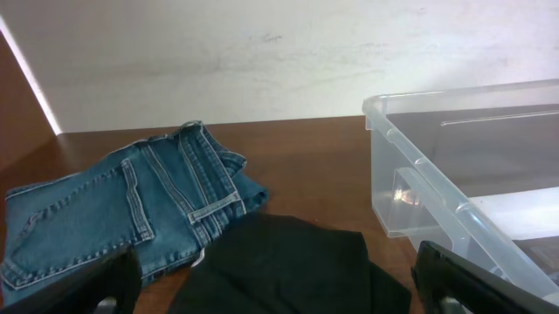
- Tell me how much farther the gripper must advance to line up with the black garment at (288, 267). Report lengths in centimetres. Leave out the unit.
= 11.1
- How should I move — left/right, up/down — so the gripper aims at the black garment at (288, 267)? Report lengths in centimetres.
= 0.8 right; 12.5 down
